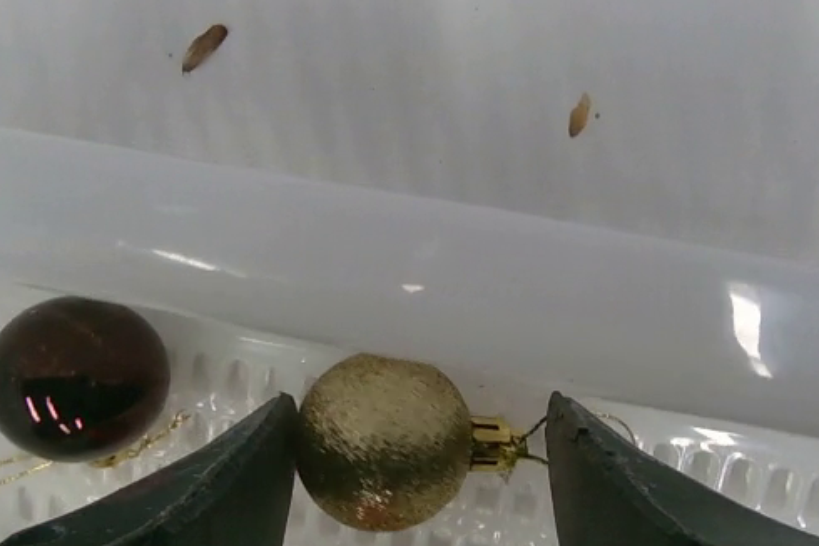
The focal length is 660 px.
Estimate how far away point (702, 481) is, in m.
0.155
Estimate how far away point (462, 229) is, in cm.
15.4
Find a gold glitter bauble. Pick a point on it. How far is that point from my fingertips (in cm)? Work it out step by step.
Where the fingertips would meet: at (423, 411), depth ≈ 14.9 cm
Gold glitter bauble: at (385, 438), depth ≈ 12.8 cm
Forward = object depth − fingertip depth = 12.8 − 14.9 = -2.1 cm
Right of the fingertips ≈ -0.7 cm
Down from the fingertips ≈ 0.2 cm
Distance = √(forward² + right² + down²) = √((-2.1)² + (-0.7)² + 0.2²) = 2.2 cm
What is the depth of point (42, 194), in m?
0.165
